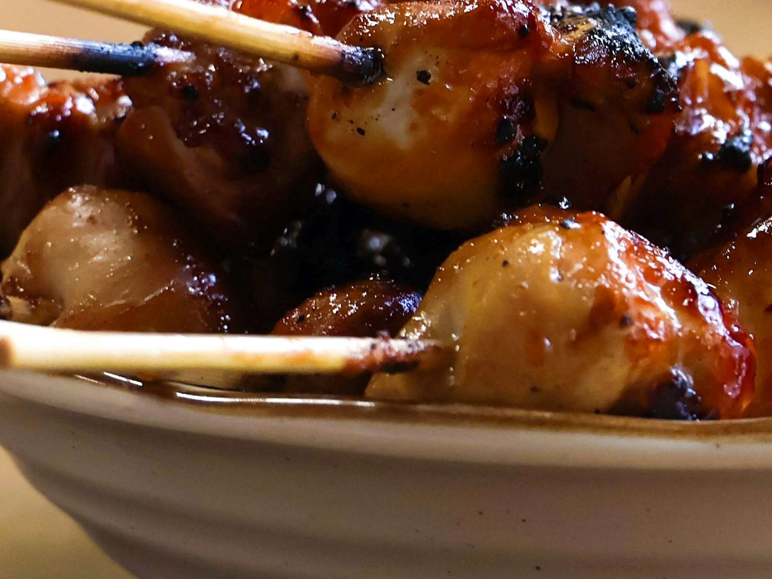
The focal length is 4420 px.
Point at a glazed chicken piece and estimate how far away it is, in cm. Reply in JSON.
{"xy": [572, 327], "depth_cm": 51.4}
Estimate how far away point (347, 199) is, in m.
0.553
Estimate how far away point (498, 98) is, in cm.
53.7
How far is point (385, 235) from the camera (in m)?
0.547
